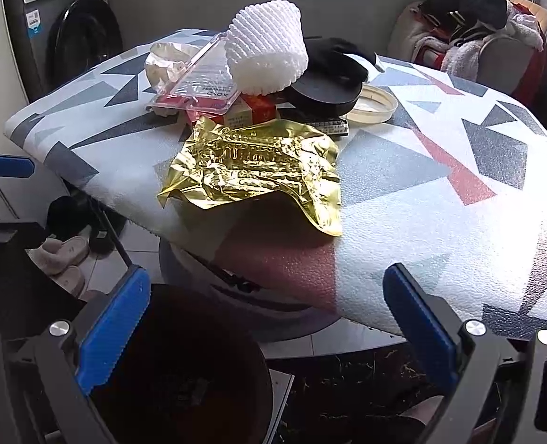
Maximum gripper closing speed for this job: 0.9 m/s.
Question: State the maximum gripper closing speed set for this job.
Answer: 0.9 m/s

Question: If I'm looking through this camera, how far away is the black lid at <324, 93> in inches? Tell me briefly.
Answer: 10 inches.

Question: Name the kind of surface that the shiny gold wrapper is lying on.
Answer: A table with a patterned cover

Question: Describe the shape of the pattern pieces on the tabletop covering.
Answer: They are angular, mostly triangles and other straight-edged shapes.

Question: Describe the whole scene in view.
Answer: A gripper with blue pads on its fingers faces a table with a geometric patterned cover. A crinkled gold wrapper lies near the table's edge, with a white foam net, clear plastic packaging and a black round item behind it. Shoes are on the tiled floor at the left, and clothes or fabric are piled in the background.

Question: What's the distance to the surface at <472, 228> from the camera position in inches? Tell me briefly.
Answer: Roughly 8 inches from the viewpoint.

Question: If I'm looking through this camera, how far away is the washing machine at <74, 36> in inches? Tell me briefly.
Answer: Depth: 29 inches.

